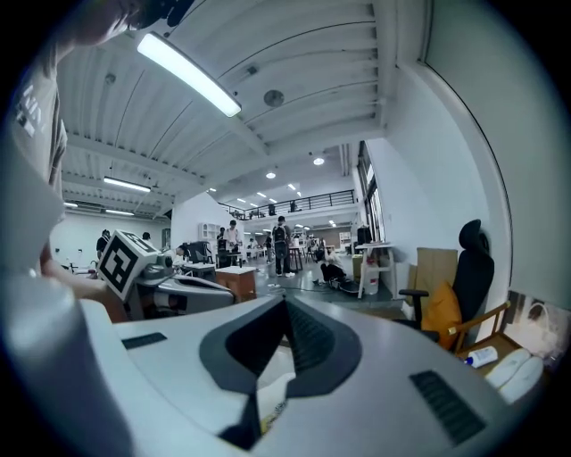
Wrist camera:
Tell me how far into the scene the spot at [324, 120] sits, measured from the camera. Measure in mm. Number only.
1656
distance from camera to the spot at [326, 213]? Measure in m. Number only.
4.961
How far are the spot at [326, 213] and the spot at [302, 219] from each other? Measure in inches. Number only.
36.0
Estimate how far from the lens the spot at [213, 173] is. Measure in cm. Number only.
273.9
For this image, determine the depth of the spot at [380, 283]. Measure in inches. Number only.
80.7
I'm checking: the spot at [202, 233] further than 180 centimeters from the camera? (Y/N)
Y
